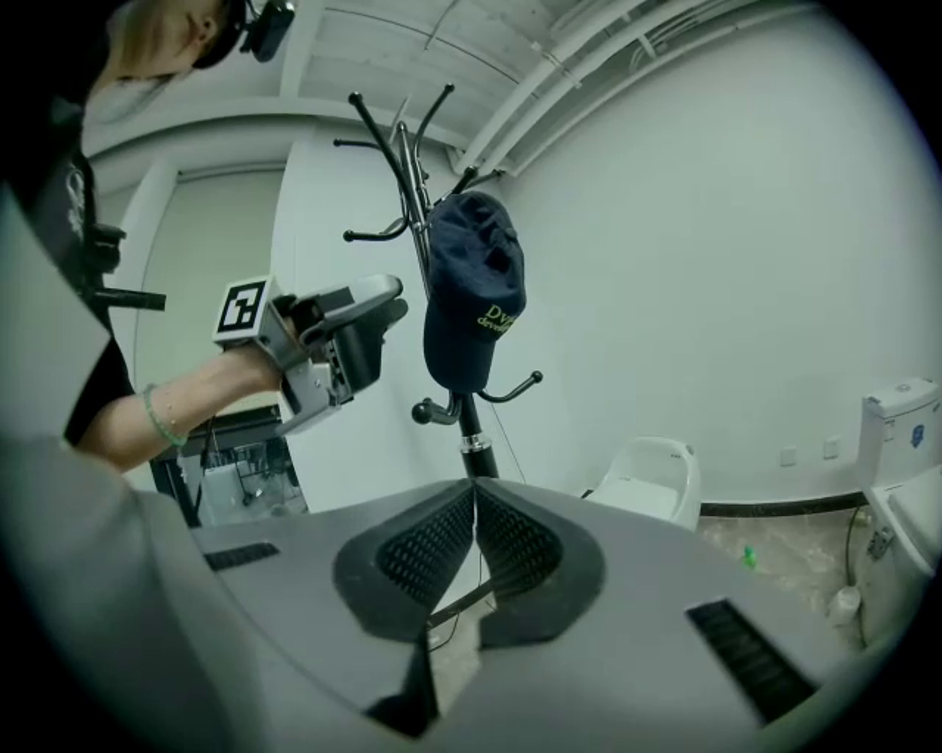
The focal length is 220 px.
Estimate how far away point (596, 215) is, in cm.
105.9
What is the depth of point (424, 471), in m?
0.84
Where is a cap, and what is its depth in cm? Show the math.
Position in the image: (476, 255)
Endpoints: (429, 290), (525, 295)
Span in pixels = √((525 − 429)² + (295 − 290)²) = 96 px
True span ≈ 11.3 cm
Depth = focal length × true span / span in pixels = 220 × 11.3 / 96 = 25.9 cm
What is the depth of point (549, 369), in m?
1.33
